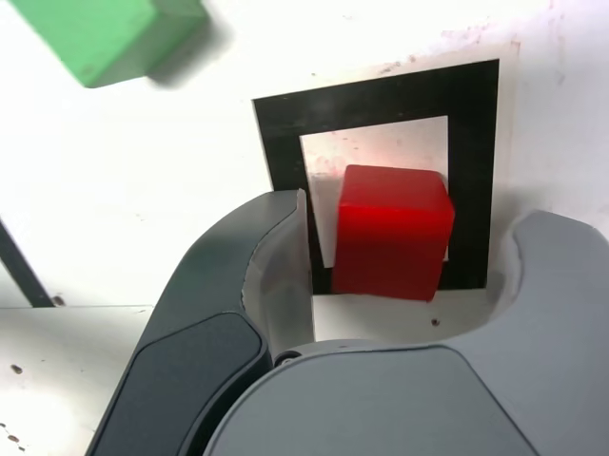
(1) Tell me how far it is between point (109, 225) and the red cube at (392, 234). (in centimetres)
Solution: around 15.8 cm
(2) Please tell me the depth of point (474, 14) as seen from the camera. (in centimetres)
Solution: around 13.1 cm
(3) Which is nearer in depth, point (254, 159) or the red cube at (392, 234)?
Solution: the red cube at (392, 234)
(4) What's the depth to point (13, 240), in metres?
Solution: around 0.225 m
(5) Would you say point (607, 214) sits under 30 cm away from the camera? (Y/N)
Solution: Y
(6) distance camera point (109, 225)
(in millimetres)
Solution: around 207 mm
